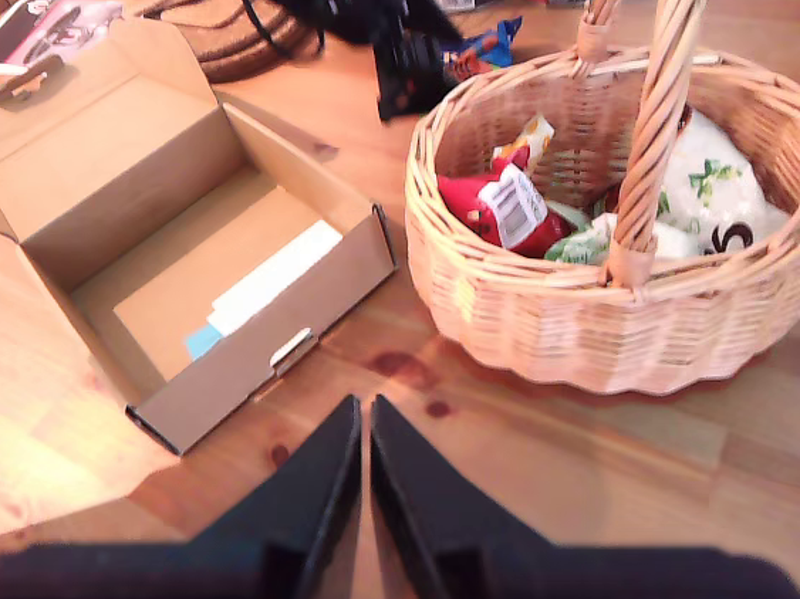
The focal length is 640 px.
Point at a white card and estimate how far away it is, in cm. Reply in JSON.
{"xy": [273, 274], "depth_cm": 48.1}
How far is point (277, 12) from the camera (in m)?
0.663
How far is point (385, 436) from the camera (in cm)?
11.0
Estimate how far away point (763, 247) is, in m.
0.280
